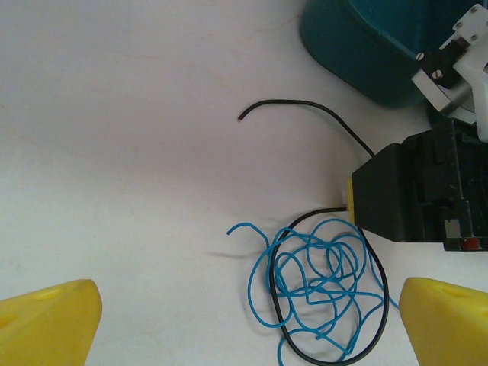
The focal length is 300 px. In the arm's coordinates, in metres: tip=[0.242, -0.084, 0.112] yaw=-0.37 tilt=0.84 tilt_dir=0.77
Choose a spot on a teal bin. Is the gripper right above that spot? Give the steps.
Teal bin: pixel (368, 41)
Going straight down, the gripper lands at: (180, 284)
Gap right in the picture ≈ 0.117 m
Gap up in the picture ≈ 0.169 m
Picture right, in the arm's axes = (cos(yaw), sin(yaw)) = (cos(-0.37), sin(-0.37)) = (0.932, -0.362)
Picture up, in the arm's axes = (-sin(yaw), cos(yaw)) = (0.362, 0.932)
Move = gap right × picture right + gap up × picture up = 0.117 × (0.932, -0.362) + 0.169 × (0.362, 0.932) = (0.170, 0.115) m
New position = tip + move = (0.242, -0.084) + (0.170, 0.115) = (0.412, 0.031) m
Distance to move = √(0.170² + 0.115²) = 0.205 m
Lined up (within 0.02 m)? 0.205 ≥ 0.02, so no
